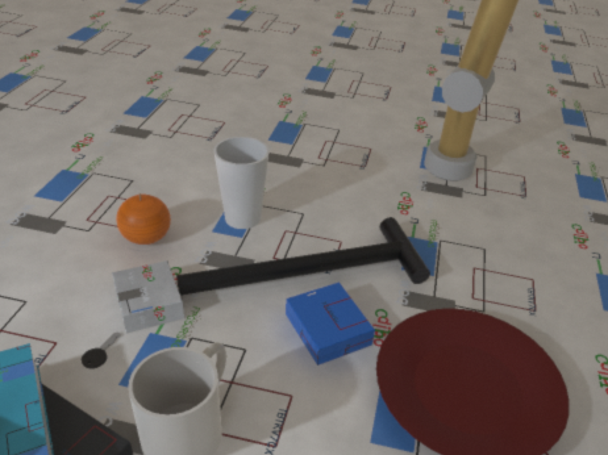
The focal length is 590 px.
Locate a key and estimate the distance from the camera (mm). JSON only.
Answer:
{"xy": [98, 354], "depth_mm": 636}

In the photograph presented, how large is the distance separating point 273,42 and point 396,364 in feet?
3.094

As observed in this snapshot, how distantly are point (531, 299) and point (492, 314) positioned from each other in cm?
6.6

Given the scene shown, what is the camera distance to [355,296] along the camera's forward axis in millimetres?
727

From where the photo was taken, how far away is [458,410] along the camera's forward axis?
596 millimetres

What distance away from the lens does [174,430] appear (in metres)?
0.496

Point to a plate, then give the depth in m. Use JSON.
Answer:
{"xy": [473, 388], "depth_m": 0.619}

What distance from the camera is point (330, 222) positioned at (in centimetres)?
84.3

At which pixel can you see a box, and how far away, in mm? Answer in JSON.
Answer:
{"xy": [329, 322], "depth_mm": 653}

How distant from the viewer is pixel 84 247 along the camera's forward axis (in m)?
0.775

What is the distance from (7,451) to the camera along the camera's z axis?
1.603 feet

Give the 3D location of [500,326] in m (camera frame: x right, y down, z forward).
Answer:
(0.232, 0.117, 0.675)

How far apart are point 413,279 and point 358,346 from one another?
0.136m

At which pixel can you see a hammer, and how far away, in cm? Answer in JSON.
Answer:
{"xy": [313, 263], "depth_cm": 73.9}

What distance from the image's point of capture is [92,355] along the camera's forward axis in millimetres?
635

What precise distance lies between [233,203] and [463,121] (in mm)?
379

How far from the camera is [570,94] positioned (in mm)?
1245

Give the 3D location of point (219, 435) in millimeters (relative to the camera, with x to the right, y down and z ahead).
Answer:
(-79, 196, 553)
